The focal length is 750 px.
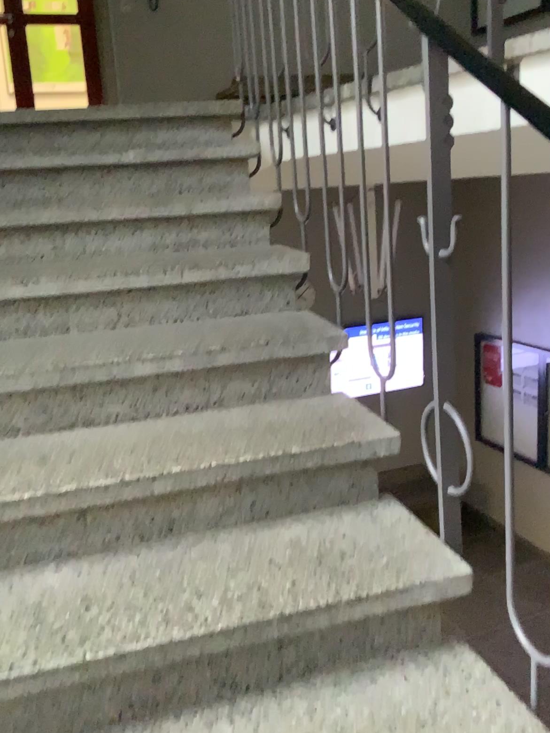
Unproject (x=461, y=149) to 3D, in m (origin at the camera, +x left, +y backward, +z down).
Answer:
(-0.32, -1.29, -0.38)

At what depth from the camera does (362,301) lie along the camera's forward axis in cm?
175

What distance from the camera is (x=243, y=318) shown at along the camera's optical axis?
1.81 metres

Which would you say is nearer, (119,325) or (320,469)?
(320,469)

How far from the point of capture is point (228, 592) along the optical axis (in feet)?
4.27

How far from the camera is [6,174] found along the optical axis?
2.43 m

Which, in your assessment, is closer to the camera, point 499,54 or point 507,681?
point 507,681

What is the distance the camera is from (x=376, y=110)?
225cm

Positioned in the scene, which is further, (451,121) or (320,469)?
(320,469)

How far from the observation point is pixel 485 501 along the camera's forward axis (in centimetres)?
140

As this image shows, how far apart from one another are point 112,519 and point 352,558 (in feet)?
1.57

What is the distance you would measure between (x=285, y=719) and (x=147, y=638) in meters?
0.26

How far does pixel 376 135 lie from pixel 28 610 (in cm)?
186

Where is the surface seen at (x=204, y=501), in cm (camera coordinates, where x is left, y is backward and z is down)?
(14, -153, 28)

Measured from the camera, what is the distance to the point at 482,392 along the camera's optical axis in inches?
50.6

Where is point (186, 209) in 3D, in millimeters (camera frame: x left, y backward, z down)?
(275, -2315, -489)

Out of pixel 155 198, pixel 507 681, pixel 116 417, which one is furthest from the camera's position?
pixel 155 198

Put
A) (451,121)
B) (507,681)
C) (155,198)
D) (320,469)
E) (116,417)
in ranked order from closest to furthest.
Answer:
(507,681) → (451,121) → (320,469) → (116,417) → (155,198)

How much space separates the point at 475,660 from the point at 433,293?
65 cm

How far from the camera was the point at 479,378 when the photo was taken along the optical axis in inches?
51.2

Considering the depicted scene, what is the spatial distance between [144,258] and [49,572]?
96 cm

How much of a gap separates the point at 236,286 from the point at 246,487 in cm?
74

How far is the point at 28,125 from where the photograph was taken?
2.65m
